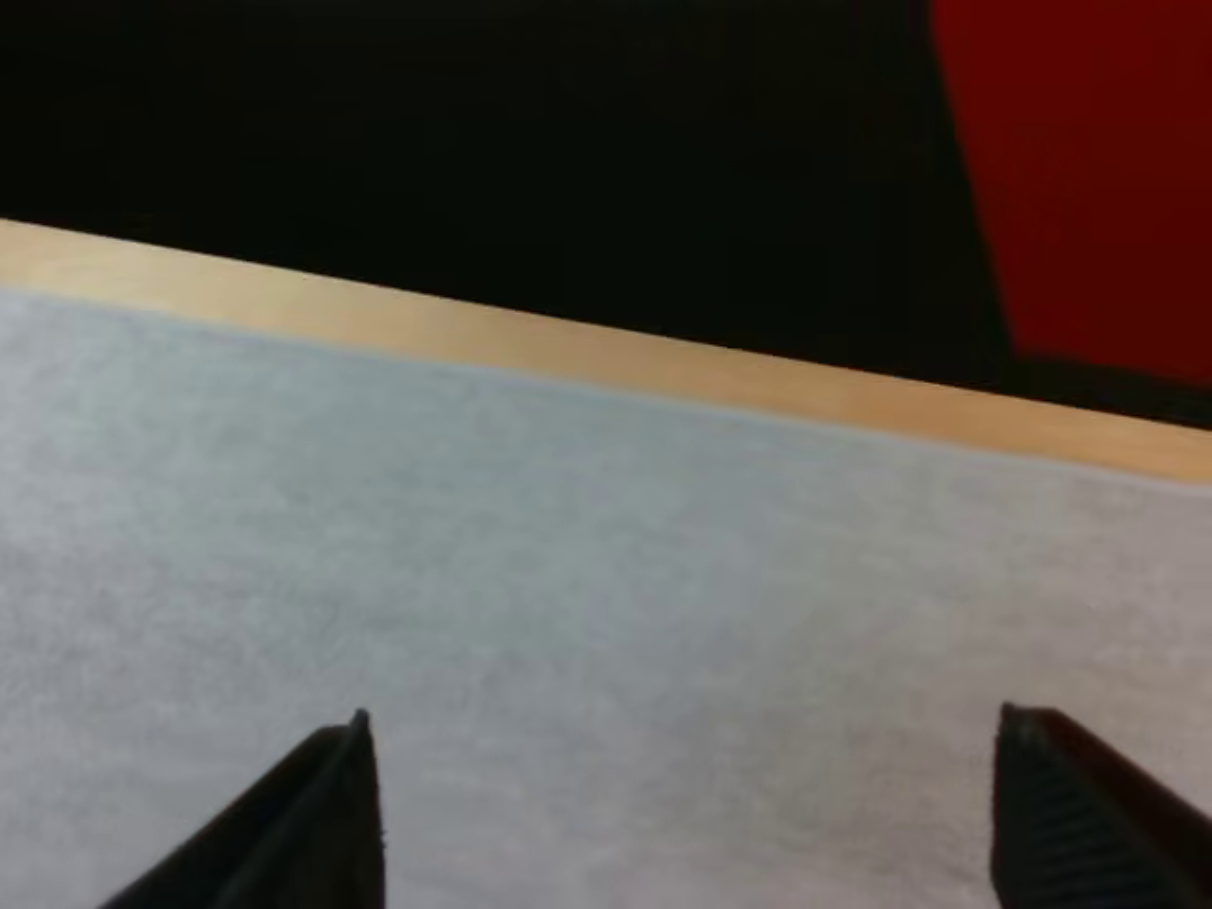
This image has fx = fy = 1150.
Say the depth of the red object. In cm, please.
76.1 centimetres
